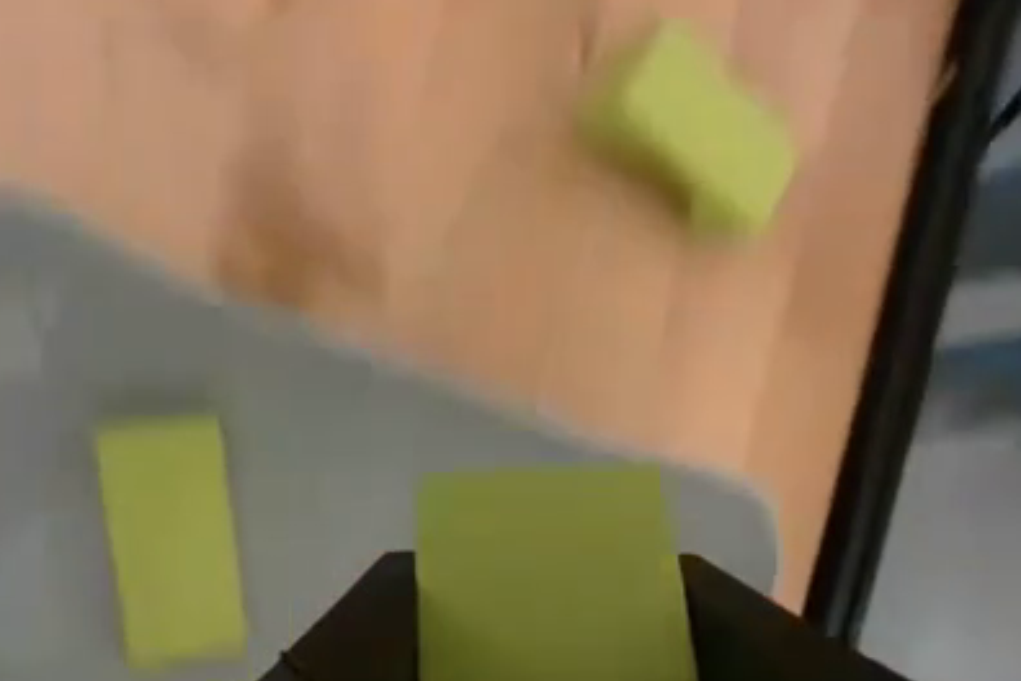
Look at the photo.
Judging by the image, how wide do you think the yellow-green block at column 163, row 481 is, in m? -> 0.029 m
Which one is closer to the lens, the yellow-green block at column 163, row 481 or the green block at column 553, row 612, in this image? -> the green block
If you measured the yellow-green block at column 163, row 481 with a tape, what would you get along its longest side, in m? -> 0.062 m
